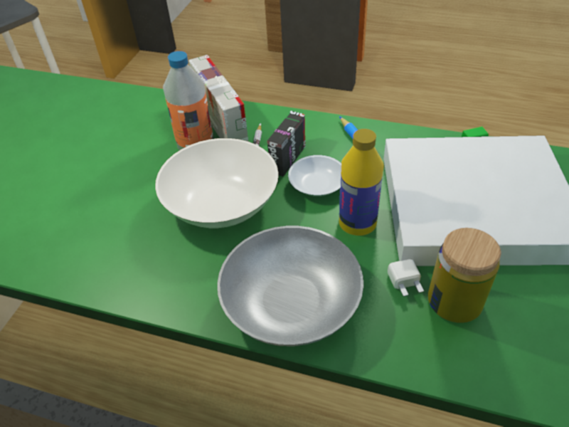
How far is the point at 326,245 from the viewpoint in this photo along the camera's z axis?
30.03 inches

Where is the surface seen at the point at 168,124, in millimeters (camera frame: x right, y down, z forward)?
(-217, -168, 1025)

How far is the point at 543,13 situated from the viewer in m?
2.70

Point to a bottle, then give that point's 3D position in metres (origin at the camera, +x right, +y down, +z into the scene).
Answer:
(360,185), at (0.104, -0.038, 0.740)

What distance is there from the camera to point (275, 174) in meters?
0.83

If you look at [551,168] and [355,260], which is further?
[551,168]

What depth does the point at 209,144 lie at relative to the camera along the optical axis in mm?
896

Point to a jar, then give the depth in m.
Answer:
[464, 274], 0.636 m

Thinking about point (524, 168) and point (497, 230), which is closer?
point (497, 230)

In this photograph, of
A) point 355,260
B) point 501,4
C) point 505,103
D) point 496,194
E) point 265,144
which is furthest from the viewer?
point 501,4

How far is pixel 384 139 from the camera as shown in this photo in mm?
967

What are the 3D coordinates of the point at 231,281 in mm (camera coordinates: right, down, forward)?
(-71, 91, 734)

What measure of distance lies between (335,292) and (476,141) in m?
0.36

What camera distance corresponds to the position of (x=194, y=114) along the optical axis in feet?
2.96

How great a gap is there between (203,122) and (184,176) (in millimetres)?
106

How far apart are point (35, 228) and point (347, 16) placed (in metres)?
1.57

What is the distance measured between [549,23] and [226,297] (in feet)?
8.38

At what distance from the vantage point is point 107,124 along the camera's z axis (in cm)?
103.4

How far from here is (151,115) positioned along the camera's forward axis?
104.6cm
